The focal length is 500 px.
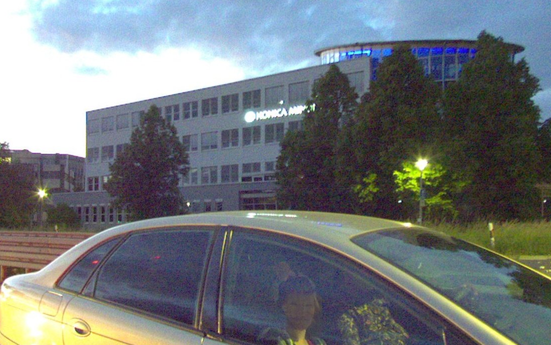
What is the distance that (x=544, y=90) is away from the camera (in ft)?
108

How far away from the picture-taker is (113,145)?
199ft

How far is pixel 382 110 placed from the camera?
3081 cm

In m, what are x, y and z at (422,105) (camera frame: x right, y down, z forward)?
(8.07, -3.59, 30.48)

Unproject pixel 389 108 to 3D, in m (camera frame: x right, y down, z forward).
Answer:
(6.29, -3.49, 30.43)

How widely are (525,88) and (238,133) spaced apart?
27.4m

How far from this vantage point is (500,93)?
34709 mm

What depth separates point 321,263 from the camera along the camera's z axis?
2917 mm

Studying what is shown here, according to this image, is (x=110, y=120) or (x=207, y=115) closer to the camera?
(x=207, y=115)

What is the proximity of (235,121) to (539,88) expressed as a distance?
28100mm

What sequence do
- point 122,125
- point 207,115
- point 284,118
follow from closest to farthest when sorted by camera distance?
1. point 284,118
2. point 207,115
3. point 122,125

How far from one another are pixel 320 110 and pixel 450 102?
27.0 ft

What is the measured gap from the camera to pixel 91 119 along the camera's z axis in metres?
62.8

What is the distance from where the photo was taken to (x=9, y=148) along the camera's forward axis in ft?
161

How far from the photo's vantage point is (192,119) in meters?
62.7

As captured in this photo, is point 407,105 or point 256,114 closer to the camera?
point 407,105

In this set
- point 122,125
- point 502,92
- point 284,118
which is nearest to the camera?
point 502,92

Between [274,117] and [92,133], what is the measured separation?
2636 cm

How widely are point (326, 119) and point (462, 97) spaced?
8.19 metres

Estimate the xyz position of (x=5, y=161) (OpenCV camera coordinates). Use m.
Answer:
(-27.77, -1.27, 48.07)

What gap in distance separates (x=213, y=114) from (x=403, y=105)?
95.2 feet

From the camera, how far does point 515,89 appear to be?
3166 cm

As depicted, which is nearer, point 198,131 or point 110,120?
point 198,131
